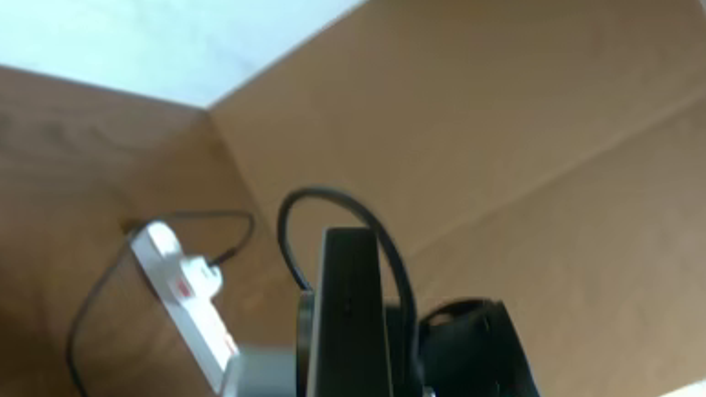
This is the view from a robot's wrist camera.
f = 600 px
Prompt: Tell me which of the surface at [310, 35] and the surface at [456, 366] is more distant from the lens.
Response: the surface at [310, 35]

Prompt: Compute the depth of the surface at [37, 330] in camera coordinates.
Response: roughly 47.8cm

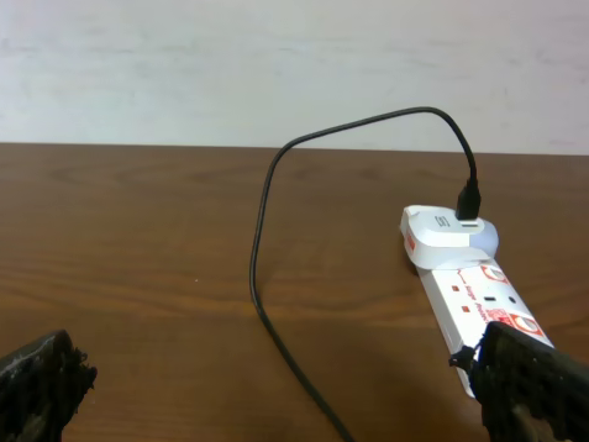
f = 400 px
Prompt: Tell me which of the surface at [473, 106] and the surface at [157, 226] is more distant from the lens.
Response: the surface at [473, 106]

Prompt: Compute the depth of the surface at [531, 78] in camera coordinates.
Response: roughly 55.3cm

